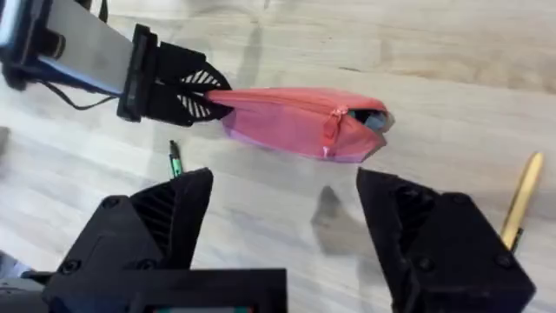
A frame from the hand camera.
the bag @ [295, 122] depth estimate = 36.8 cm
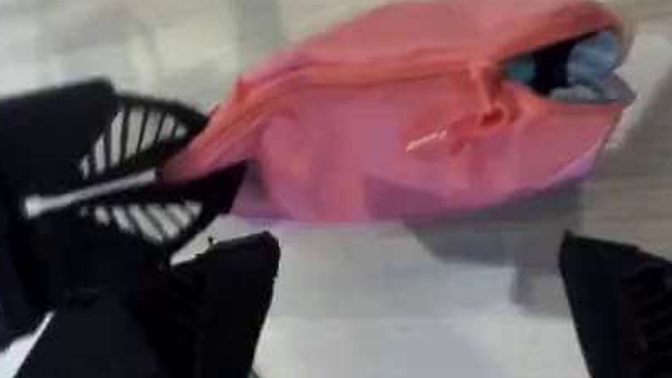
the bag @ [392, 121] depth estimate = 25.2 cm
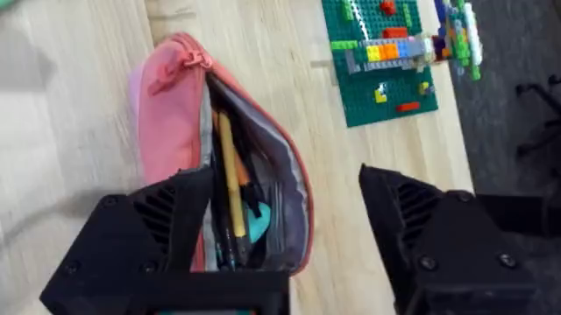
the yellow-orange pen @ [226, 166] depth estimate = 28.4 cm
